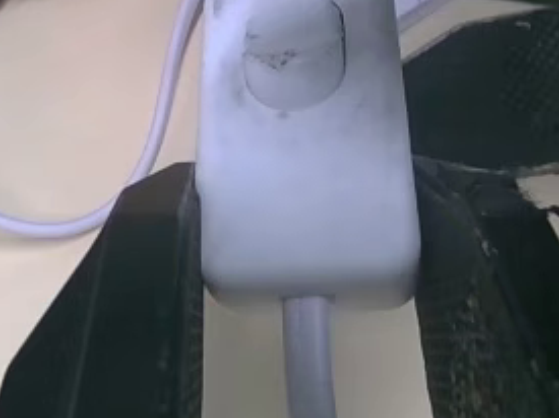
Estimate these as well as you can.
Question: Estimate the distance from the camera to the switch at <299, 132>. Measure in centimetres. Roughly is fine. Return JSON.
Answer: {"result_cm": 9}

Question: Give the 3D distance separating the switch at <299, 132> and point <116, 289>. Measure in centimetres. Roughly is fine. Return JSON.
Answer: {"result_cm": 3}

Question: Where along the depth axis is point <503, 132>, counting from the camera in centimetres? Roughly is fine. Return JSON.
Answer: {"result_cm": 13}

Question: From this vantage point, how far off is point <173, 228> in centimetres? Roughly is fine. Return JSON.
Answer: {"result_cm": 8}

Question: What's the depth of point <212, 276> in this frame in centimetres? Roughly is fine. Return JSON.
Answer: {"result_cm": 9}

Question: camera to point <133, 299> distance pls
Measure in centimetres. Roughly is fine. Return JSON.
Answer: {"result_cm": 7}

Question: Is it point <116, 289> or point <47, 25> that's farther from the camera? Return JSON.
Answer: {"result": "point <47, 25>"}

Question: At what distance from the camera does point <43, 70> appear in centimetres? Roughly is fine. Return JSON.
Answer: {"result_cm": 22}

